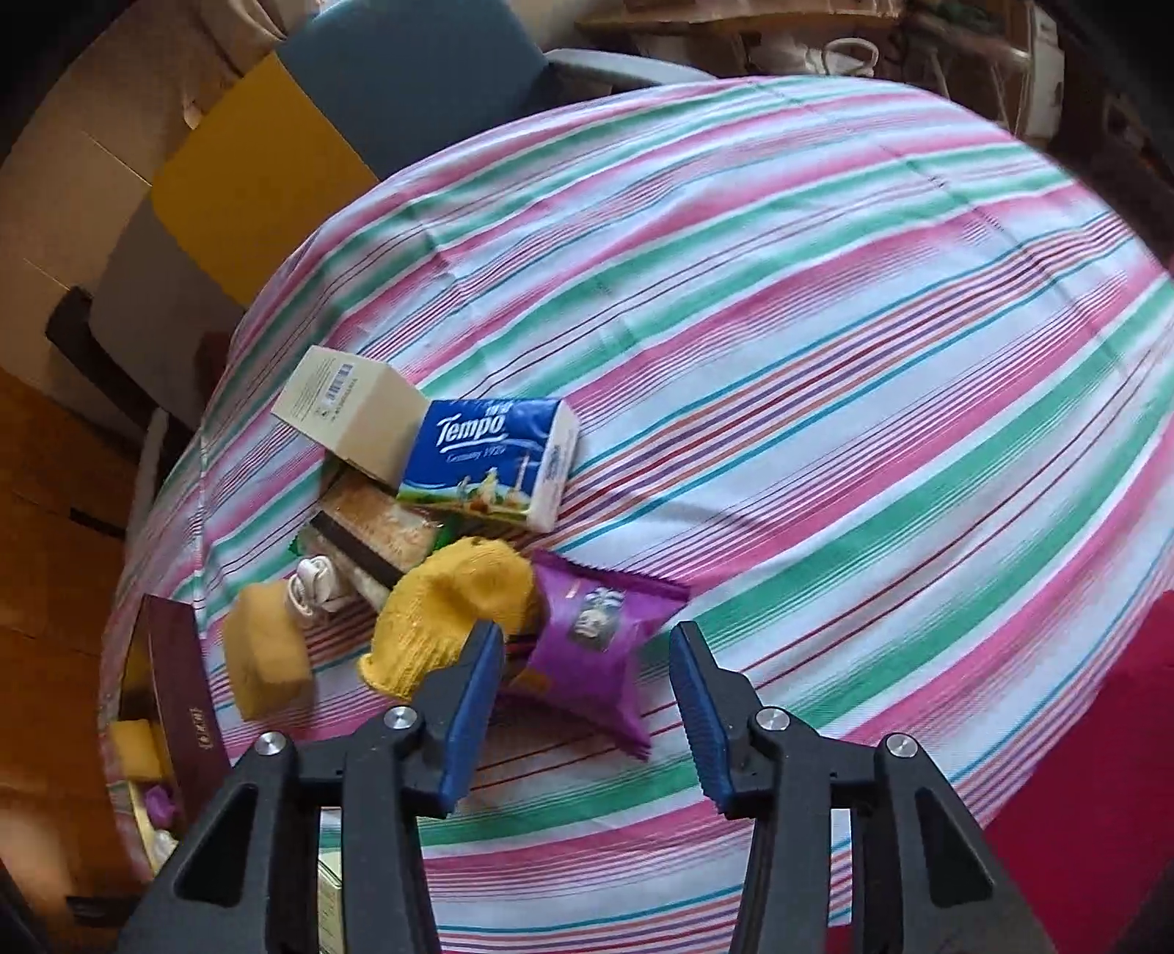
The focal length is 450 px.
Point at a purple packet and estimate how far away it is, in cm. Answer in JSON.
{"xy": [601, 614], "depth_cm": 14.0}
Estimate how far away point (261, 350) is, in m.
0.324
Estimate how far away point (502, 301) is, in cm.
24.9
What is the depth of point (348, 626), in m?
0.214
